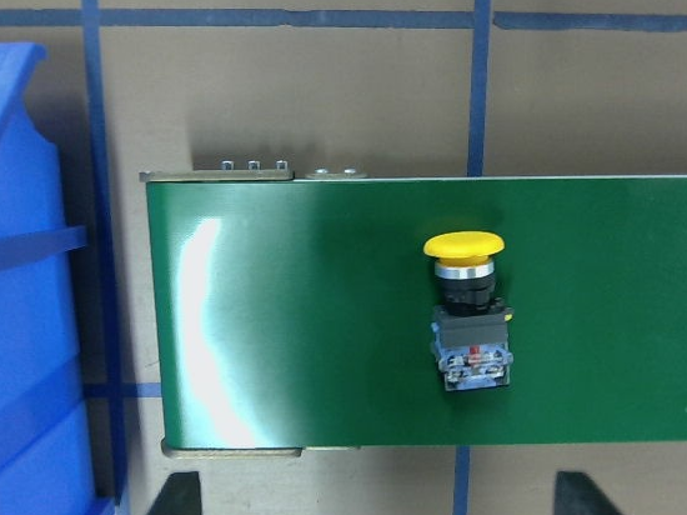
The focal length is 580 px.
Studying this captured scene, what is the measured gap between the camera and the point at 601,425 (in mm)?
327

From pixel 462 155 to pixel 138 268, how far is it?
0.223 meters

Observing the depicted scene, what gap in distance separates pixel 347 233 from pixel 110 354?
0.194 meters

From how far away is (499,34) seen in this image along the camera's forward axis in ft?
1.194

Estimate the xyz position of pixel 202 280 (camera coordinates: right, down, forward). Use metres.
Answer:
(-0.076, 0.013, 0.312)

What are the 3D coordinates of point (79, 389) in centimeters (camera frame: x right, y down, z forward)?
(-17.5, 8.7, 37.9)

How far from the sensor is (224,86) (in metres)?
0.365

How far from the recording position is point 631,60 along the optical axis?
368 mm

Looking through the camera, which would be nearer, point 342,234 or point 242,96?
point 342,234

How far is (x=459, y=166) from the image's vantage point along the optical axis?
0.374m

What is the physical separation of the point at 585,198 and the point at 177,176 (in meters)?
0.215

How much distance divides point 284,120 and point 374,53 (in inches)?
2.74

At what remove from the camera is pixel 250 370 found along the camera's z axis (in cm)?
32.0

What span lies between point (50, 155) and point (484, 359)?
27.6cm

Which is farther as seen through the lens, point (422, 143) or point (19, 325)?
point (422, 143)

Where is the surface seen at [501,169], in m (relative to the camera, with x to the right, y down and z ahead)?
(0.101, -0.056, 0.374)

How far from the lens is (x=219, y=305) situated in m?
0.315

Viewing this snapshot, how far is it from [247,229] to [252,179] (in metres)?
0.027

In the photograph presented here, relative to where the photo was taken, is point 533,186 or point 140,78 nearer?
point 533,186

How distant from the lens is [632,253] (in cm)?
31.5

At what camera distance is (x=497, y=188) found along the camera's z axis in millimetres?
309
